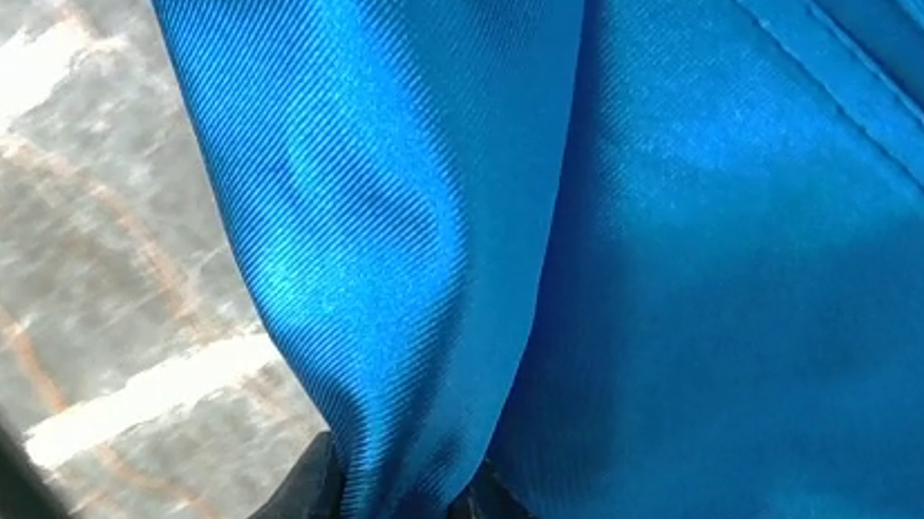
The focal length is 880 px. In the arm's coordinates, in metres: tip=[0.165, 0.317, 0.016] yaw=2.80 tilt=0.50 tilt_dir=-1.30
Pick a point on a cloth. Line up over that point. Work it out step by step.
Cloth: at (663, 182)
Going straight down, the gripper lands at: (405, 441)
Error right in the image ~ 0.038 m
Error up in the image ~ 0.052 m
Image right, in the arm's axes = (cos(yaw), sin(yaw)) = (cos(2.80), sin(2.80)) = (-0.942, 0.335)
Image up, in the arm's axes = (-sin(yaw), cos(yaw)) = (-0.335, -0.942)
Move = error right * image right + error up * image up = 0.038 * (-0.942, 0.335) + 0.052 * (-0.335, -0.942) = (-0.053, -0.036) m
Target = tip + move = (0.165, 0.317) + (-0.053, -0.036) = (0.112, 0.281) m
Length of the move = sqrt((-0.053)**2 + (-0.036)**2) = 0.064 m
Lined up to begin with (within 0.02 m)? 0.064 >= 0.02, so no
